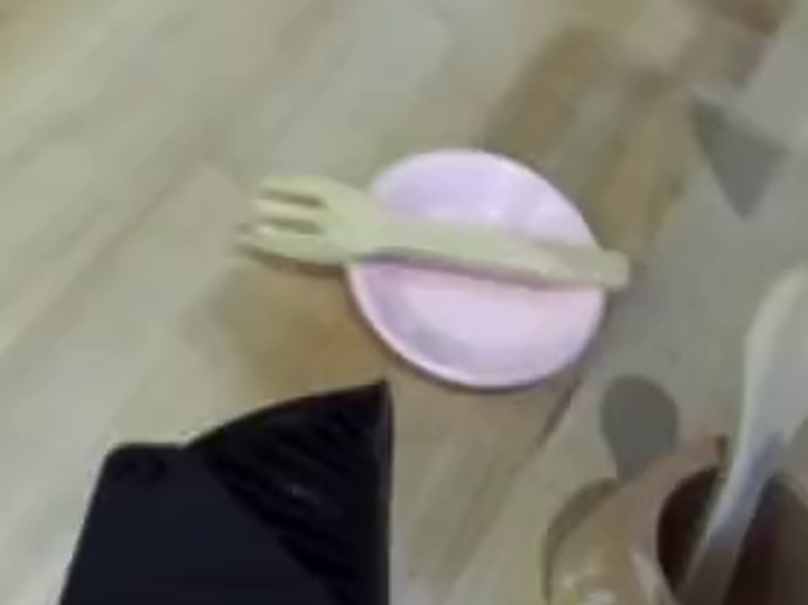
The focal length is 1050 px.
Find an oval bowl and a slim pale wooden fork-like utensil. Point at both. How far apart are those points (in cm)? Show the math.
Oval bowl: at (768, 398), depth: about 23.7 cm
Slim pale wooden fork-like utensil: at (432, 241), depth: about 31.0 cm
Gap in the image plane: about 8.4 cm
Depth gap = 31.0 - 23.7 = 7.3 cm
Straight-line distance = sqrt(gap in the image plane^2 + depth gap^2) = sqrt(8.4^2 + 7.3^2) = 11.1 cm
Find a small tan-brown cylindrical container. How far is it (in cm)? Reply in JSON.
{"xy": [699, 586], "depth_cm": 24.8}
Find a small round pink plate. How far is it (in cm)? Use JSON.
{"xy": [479, 314], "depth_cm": 31.8}
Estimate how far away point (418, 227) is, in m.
0.311
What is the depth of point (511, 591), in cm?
29.0
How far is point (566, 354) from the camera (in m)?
0.312
